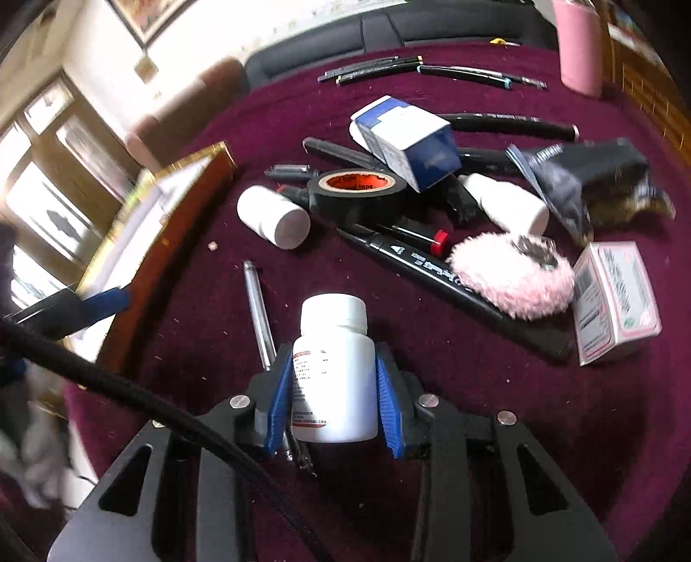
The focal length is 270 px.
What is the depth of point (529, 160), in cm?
10.3
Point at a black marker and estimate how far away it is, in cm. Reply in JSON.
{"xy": [540, 336], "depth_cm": 8.7}
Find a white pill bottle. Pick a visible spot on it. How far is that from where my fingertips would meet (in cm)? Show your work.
Where the fingertips would meet: pixel (334, 358), depth ≈ 12.9 cm
White pill bottle: pixel (334, 385), depth ≈ 9.3 cm
Ahead = object depth - fingertip depth = 9.3 - 12.9 = -3.6 cm
Right of the fingertips ≈ 0.0 cm
Down from the fingertips ≈ 0.0 cm
Distance = sqrt(ahead^2 + right^2 + down^2) = sqrt((-3.6)^2 + 0.0^2 + 0.0^2) = 3.6 cm
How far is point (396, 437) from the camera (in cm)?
6.9
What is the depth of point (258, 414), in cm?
7.4
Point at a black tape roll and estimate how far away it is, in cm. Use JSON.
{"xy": [351, 196], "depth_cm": 13.9}
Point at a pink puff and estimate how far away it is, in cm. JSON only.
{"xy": [488, 264], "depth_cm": 8.9}
